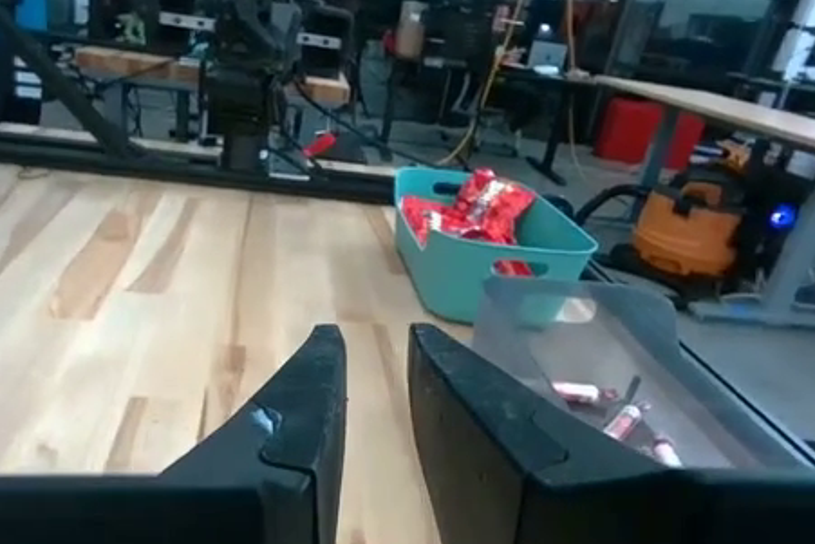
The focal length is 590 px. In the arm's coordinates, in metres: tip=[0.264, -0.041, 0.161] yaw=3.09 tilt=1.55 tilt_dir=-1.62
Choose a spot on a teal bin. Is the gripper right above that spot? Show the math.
Teal bin: pixel (450, 262)
Spot straight below the gripper: below the image
Gap right in the image ≈ 0.099 m
Gap up in the image ≈ 0.336 m
Image right, in the arm's axes = (cos(yaw), sin(yaw)) = (cos(3.09), sin(3.09)) = (-0.999, 0.052)
Image up, in the arm's axes = (-sin(yaw), cos(yaw)) = (-0.052, -0.999)
Move = gap right · image right + gap up · image up = 0.099 · (-0.999, 0.052) + 0.336 · (-0.052, -0.999) = (-0.116, -0.331) m
Target = tip + move = (0.264, -0.041) + (-0.116, -0.331) = (0.148, -0.372) m
Distance to move = √((-0.116)² + (-0.331)²) = 0.351 m
Lined up (within 0.02 m)? 0.351 ≥ 0.02, so no
